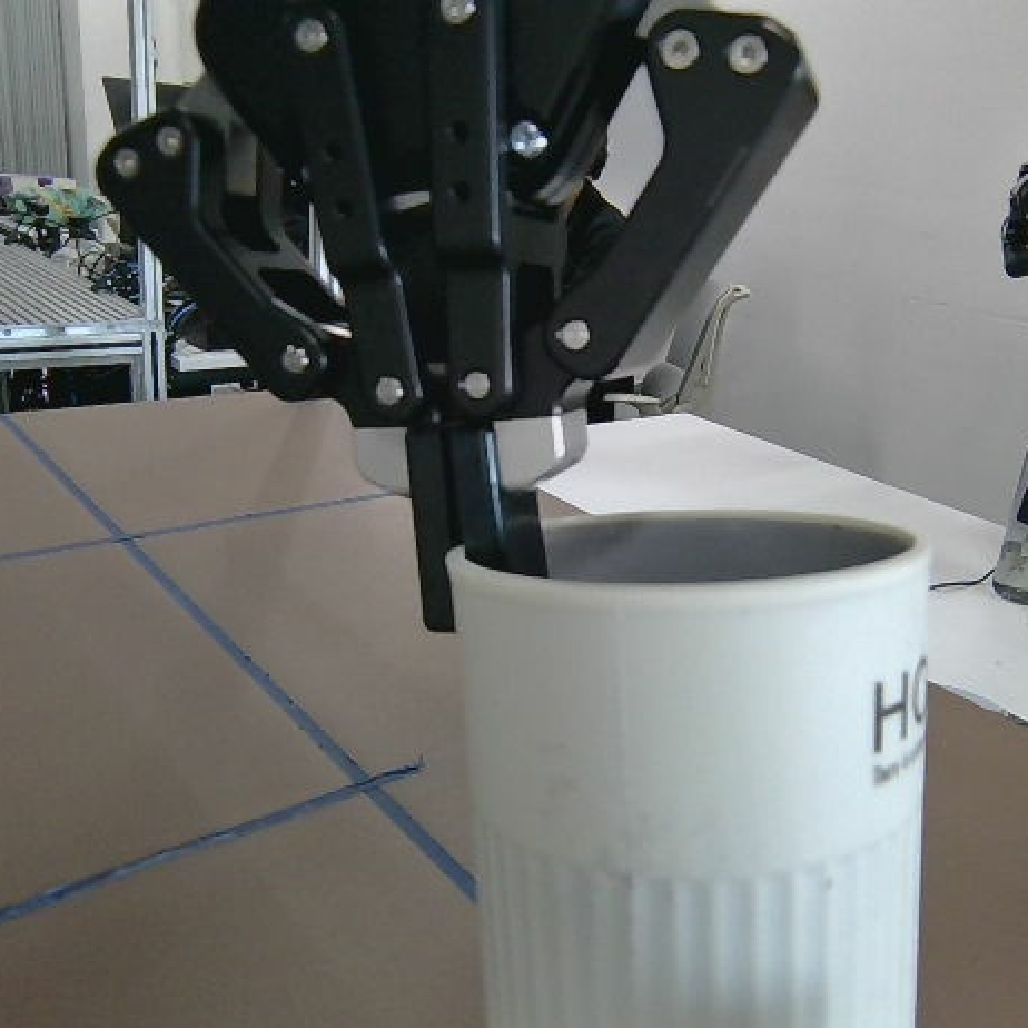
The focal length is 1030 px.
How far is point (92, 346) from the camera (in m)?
1.734
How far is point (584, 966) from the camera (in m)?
0.175
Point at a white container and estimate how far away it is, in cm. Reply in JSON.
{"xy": [697, 702], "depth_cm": 15.9}
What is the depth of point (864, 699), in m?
0.164
